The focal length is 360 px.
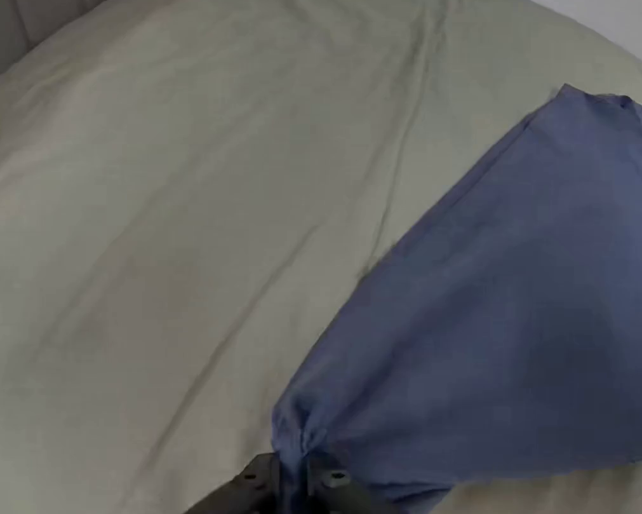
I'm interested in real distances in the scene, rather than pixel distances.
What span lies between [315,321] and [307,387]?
0.03 metres

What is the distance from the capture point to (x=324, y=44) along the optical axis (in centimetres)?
33.0

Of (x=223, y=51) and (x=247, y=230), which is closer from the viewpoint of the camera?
(x=247, y=230)

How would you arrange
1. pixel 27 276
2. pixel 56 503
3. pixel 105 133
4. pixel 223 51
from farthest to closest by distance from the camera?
pixel 223 51, pixel 105 133, pixel 27 276, pixel 56 503

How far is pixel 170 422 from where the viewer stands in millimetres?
129

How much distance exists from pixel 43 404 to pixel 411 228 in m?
0.21

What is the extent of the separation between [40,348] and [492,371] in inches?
8.82

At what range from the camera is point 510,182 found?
230 millimetres

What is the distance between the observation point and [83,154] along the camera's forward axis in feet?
0.73

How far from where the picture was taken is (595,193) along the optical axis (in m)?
0.23

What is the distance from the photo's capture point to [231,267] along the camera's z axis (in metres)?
0.17

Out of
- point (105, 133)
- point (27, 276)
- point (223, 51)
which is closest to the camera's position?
point (27, 276)

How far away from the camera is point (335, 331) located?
0.16 meters

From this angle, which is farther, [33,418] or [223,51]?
[223,51]

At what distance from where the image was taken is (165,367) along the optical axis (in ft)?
0.47

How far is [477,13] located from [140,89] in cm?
53.7

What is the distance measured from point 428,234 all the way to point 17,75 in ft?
1.73

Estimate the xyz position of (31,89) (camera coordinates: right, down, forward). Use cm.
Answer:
(-31.5, -20.4, 29.4)

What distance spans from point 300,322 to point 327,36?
32.2 centimetres

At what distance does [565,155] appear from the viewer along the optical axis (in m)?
0.26

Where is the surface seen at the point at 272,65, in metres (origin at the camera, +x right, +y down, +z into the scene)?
(-0.040, -0.173, 0.297)

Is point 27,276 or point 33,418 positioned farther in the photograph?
point 27,276

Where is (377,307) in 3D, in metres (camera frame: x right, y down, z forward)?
(0.026, 0.023, 0.166)
